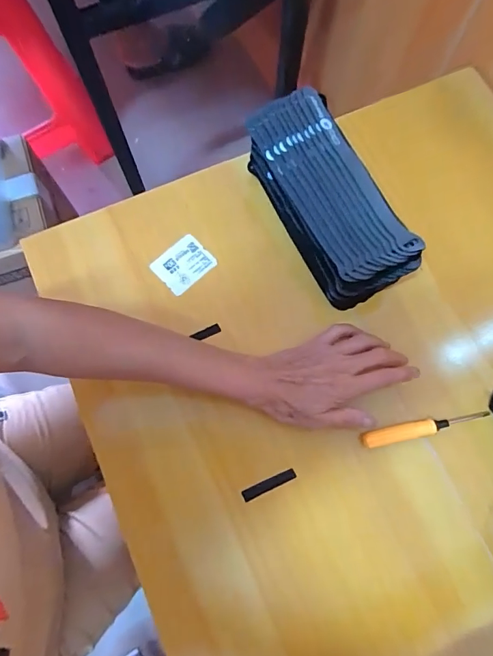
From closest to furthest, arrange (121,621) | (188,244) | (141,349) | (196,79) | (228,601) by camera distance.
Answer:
(141,349) → (228,601) → (188,244) → (121,621) → (196,79)

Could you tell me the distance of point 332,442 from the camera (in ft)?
1.397

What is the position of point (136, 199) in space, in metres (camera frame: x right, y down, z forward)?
(-0.127, -0.148, 0.479)

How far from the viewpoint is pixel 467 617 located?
1.228 ft

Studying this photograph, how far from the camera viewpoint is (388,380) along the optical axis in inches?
15.15

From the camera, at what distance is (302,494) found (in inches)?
16.25

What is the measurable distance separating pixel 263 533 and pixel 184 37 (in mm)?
1168

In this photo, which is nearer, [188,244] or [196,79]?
[188,244]

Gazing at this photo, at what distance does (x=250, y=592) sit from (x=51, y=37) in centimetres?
106.8

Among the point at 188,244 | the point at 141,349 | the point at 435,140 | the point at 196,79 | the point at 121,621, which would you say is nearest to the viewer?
the point at 141,349

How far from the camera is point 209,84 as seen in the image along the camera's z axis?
118.9 centimetres

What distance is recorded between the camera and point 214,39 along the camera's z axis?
1.056 m

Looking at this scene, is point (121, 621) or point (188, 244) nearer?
point (188, 244)

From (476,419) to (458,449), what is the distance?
35mm

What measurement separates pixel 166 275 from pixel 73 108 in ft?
2.573

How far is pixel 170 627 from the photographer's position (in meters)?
0.381

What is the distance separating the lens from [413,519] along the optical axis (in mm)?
397

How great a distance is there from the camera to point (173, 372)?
0.357 m

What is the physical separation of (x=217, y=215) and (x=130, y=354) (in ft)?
0.928

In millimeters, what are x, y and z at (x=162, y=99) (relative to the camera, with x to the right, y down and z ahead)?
(-252, -686, 1246)

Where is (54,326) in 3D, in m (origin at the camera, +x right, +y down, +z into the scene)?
(-0.143, -0.001, 0.311)

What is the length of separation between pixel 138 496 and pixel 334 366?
0.796ft

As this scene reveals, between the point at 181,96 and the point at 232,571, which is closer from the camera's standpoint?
the point at 232,571
